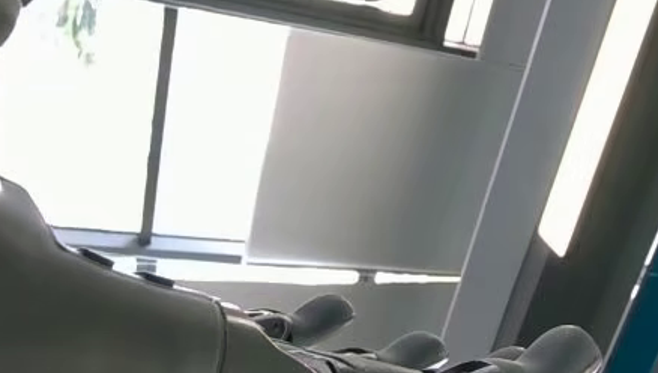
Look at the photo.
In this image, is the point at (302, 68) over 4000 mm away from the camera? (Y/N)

N

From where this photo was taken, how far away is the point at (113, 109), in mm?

I'd say 1819 mm.

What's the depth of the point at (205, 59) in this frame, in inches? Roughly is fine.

Estimated at 70 in.

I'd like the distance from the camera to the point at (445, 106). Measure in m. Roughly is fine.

Roughly 1.95 m from the viewpoint.

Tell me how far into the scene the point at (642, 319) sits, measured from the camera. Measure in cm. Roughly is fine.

Estimated at 130 cm.

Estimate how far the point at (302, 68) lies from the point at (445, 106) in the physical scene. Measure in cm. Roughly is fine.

My estimate is 45 cm.

